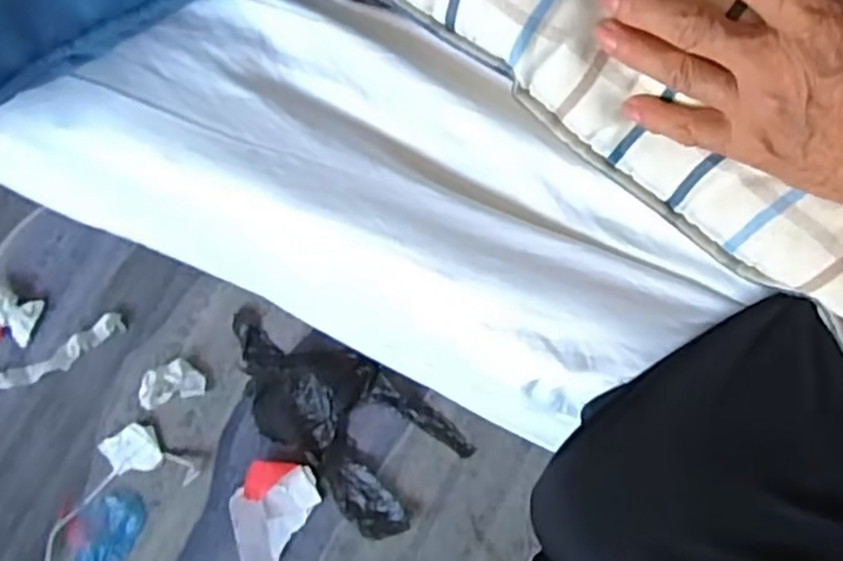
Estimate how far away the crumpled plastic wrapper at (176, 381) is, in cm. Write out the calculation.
Edge pixels: (137, 397), (205, 375)
Physical size ≈ 9.0 cm
Apparent size = √((205 − 137)² + (397 − 375)²) = 71 px
Focal length ≈ 770 px
Depth = focal length × physical size / apparent size = 770 × 9.0 / 71 = 97.6 cm
